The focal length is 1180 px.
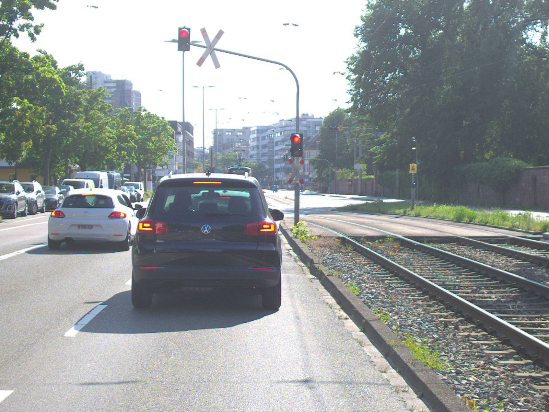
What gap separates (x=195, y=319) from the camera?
13.1m

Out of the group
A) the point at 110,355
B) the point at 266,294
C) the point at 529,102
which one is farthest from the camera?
the point at 529,102

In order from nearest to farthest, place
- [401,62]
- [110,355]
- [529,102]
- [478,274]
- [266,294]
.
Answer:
[110,355] < [266,294] < [478,274] < [529,102] < [401,62]

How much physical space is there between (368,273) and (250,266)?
275 inches

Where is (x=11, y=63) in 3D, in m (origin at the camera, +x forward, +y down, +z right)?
(58.24, -7.03, -13.08)

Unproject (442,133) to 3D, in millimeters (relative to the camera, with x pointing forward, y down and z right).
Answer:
(75554, -4642, 10813)

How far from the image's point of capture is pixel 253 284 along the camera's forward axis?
44.5 feet

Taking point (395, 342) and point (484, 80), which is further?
point (484, 80)

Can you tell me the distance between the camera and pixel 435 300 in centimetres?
1586

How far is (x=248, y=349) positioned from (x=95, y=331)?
1.91 metres

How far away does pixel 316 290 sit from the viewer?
17117 millimetres

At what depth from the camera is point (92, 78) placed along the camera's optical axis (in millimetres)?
79449

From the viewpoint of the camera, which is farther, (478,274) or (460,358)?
(478,274)

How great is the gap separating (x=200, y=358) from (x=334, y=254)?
46.3 feet

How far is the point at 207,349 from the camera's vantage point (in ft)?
35.1

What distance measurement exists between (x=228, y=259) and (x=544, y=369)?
453 centimetres

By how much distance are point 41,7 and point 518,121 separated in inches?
1285

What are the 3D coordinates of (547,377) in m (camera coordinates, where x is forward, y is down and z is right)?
(9.55, 1.38, 2.21)

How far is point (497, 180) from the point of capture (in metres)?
66.9

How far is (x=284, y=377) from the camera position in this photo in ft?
30.3

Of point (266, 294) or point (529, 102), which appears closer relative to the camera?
point (266, 294)

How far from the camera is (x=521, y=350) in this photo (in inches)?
432

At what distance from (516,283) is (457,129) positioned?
57736 millimetres
